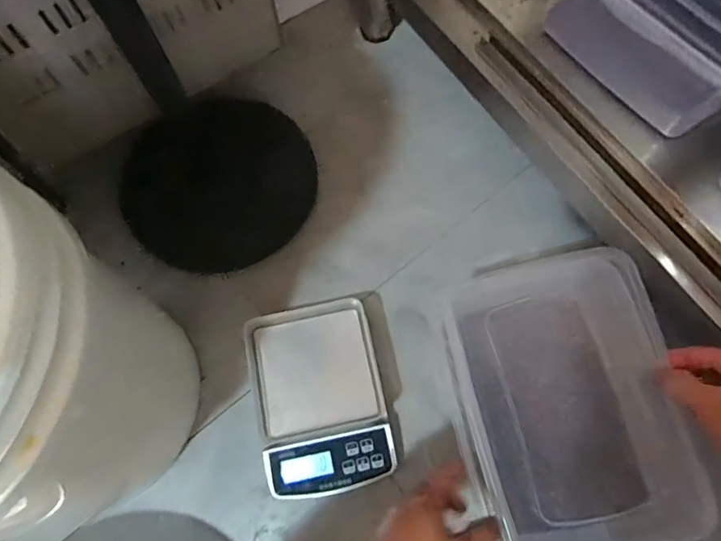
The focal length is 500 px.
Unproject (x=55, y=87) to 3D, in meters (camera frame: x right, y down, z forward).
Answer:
(-0.334, -0.201, 0.548)

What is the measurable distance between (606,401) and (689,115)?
324 millimetres

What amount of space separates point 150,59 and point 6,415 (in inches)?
14.70

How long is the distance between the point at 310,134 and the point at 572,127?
0.41 m

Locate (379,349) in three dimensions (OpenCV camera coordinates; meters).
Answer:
(0.026, 0.110, 0.700)

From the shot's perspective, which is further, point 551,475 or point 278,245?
point 278,245

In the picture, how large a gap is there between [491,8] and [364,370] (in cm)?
49.7

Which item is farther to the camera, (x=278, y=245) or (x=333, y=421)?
(x=278, y=245)

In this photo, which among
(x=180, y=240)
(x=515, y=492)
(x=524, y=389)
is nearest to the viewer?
(x=515, y=492)

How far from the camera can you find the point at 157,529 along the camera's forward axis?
61.5 centimetres

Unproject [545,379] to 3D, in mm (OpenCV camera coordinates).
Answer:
(205, 121, 549)

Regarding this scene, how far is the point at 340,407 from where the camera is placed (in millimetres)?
625

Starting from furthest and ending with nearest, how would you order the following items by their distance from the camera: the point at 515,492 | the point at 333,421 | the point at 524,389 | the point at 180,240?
the point at 180,240 → the point at 333,421 → the point at 524,389 → the point at 515,492

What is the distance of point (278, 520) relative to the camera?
2.072ft

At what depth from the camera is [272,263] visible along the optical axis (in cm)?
76.0

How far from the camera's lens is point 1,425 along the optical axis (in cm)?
30.7

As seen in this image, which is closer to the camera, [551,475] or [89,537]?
[551,475]

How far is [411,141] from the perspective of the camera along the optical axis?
789mm

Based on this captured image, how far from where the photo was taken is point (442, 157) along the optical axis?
2.539 ft

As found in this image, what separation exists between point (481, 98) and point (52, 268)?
525 millimetres

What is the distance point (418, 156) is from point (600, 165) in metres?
0.29

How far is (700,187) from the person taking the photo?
546mm

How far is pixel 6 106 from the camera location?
20.93 inches
